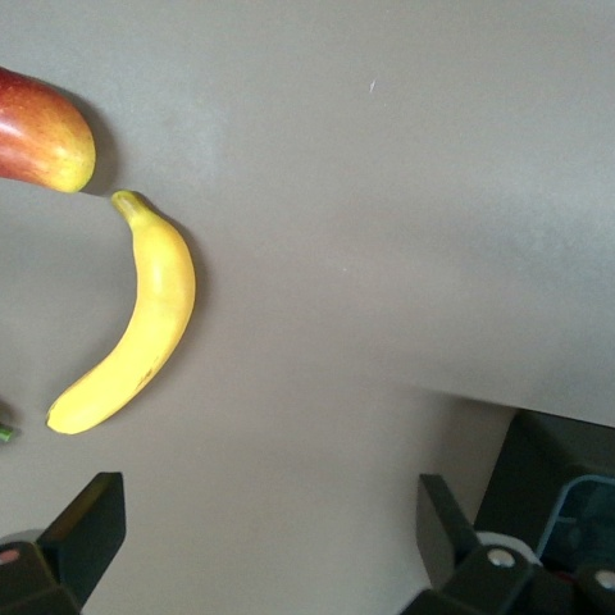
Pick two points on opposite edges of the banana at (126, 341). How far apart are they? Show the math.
Actual size ≈ 15.6 cm
Endpoints: (103, 420), (163, 218)
Size in the image = √((163 - 103)² + (420 - 218)²) = 211 px
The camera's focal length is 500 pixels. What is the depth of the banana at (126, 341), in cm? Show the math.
Distance = focal length · actual size / size in the image = 500 · 15.6 / 211 = 37.0 cm
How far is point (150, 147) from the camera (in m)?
0.34
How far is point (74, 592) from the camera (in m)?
0.12
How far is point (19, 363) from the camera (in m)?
0.39
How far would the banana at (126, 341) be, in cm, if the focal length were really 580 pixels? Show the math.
Distance = focal length · actual size / size in the image = 580 · 15.6 / 211 = 42.9 cm
